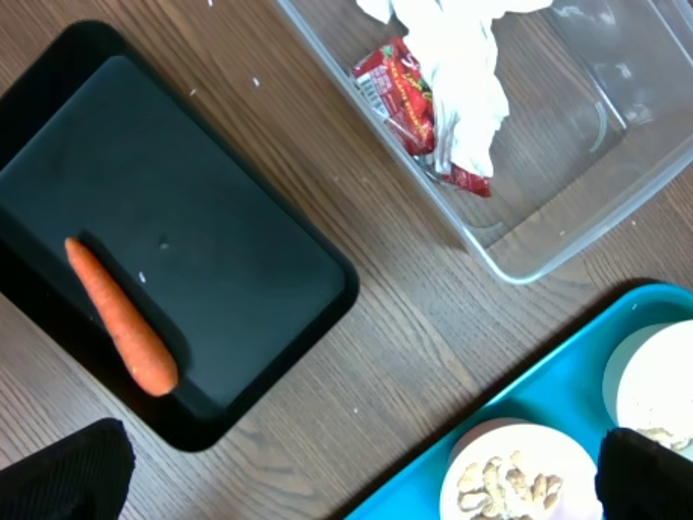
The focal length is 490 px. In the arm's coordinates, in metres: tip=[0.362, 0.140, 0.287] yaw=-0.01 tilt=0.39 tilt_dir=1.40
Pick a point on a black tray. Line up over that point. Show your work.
Black tray: at (100, 165)
Where the gripper would land: (340, 290)
Error right in the picture ≈ -0.183 m
Error up in the picture ≈ 0.094 m
Picture right, in the arm's axes = (cos(yaw), sin(yaw)) = (cos(-0.01), sin(-0.01)) = (1.000, -0.010)
Picture up, in the arm's axes = (-sin(yaw), cos(yaw)) = (0.010, 1.000)
Move = error right × picture right + error up × picture up = -0.183 × (1.000, -0.010) + 0.094 × (0.010, 1.000) = (-0.182, 0.096) m
Target = tip + move = (0.362, 0.140) + (-0.182, 0.096) = (0.180, 0.236) m
Distance to move = √((-0.182)² + 0.096²) = 0.206 m
Already lined up (within 0.02 m)? 0.206 ≥ 0.02, so no
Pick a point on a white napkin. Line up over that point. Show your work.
White napkin: at (450, 40)
Where the gripper would land: (340, 290)
Error right in the picture ≈ 0.075 m
Error up in the picture ≈ 0.182 m
Picture right, in the arm's axes = (cos(yaw), sin(yaw)) = (cos(-0.01), sin(-0.01)) = (1.000, -0.010)
Picture up, in the arm's axes = (-sin(yaw), cos(yaw)) = (0.010, 1.000)
Move = error right × picture right + error up × picture up = 0.075 × (1.000, -0.010) + 0.182 × (0.010, 1.000) = (0.077, 0.181) m
Target = tip + move = (0.362, 0.140) + (0.077, 0.181) = (0.439, 0.321) m
Distance to move = √(0.077² + 0.181²) = 0.197 m
Already lined up (within 0.02 m)? 0.197 ≥ 0.02, so no
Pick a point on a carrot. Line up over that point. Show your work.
Carrot: at (150, 365)
Where the gripper would land: (340, 290)
Error right in the picture ≈ -0.141 m
Error up in the picture ≈ -0.054 m
Picture right, in the arm's axes = (cos(yaw), sin(yaw)) = (cos(-0.01), sin(-0.01)) = (1.000, -0.010)
Picture up, in the arm's axes = (-sin(yaw), cos(yaw)) = (0.010, 1.000)
Move = error right × picture right + error up × picture up = -0.141 × (1.000, -0.010) + (-0.054) × (0.010, 1.000) = (-0.142, -0.053) m
Target = tip + move = (0.362, 0.140) + (-0.142, -0.053) = (0.220, 0.087) m
Distance to move = √((-0.142)² + (-0.053)²) = 0.152 m
Already lined up (within 0.02 m)? 0.152 ≥ 0.02, so no
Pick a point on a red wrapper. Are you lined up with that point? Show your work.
Red wrapper: at (392, 85)
Where the gripper would land: (340, 290)
Error right in the picture ≈ 0.036 m
Error up in the picture ≈ 0.149 m
Picture right, in the arm's axes = (cos(yaw), sin(yaw)) = (cos(-0.01), sin(-0.01)) = (1.000, -0.010)
Picture up, in the arm's axes = (-sin(yaw), cos(yaw)) = (0.010, 1.000)
Move = error right × picture right + error up × picture up = 0.036 × (1.000, -0.010) + 0.149 × (0.010, 1.000) = (0.037, 0.149) m
Target = tip + move = (0.362, 0.140) + (0.037, 0.149) = (0.399, 0.289) m
Distance to move = √(0.037² + 0.149²) = 0.154 m
Lined up (within 0.02 m)? 0.154 ≥ 0.02, so no
